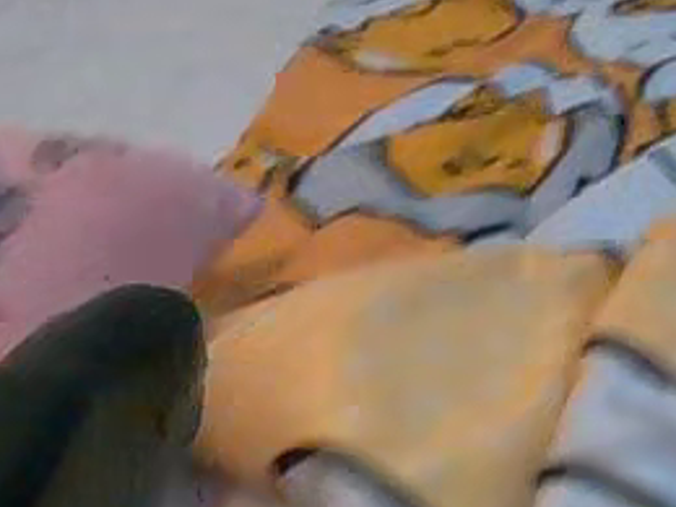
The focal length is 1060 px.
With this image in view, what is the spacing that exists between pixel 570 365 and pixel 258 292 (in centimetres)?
17.4

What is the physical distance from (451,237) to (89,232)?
0.595 ft

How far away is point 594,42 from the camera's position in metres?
0.68

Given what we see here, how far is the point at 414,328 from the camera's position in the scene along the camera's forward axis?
0.36m

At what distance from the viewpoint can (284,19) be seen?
84.0 centimetres

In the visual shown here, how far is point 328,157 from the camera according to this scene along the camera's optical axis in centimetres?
58.3

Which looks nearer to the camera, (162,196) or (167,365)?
(167,365)

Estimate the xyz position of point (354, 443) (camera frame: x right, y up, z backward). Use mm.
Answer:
(6, -57, -319)

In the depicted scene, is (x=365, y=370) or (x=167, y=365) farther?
(x=365, y=370)

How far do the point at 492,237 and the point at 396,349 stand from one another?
0.15 m

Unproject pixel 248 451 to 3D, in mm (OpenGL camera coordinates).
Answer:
(-29, -65, -354)

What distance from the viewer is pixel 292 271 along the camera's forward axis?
475mm

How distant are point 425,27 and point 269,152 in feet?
0.67

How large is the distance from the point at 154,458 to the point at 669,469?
0.751ft

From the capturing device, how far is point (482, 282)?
15.12 inches

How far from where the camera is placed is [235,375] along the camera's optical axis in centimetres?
37.2

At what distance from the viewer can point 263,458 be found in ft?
1.13

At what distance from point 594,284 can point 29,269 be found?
0.621ft

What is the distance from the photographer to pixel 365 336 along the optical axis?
36.0 centimetres

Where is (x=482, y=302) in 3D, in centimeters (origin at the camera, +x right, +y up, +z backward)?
(5.1, -1.8, -37.0)
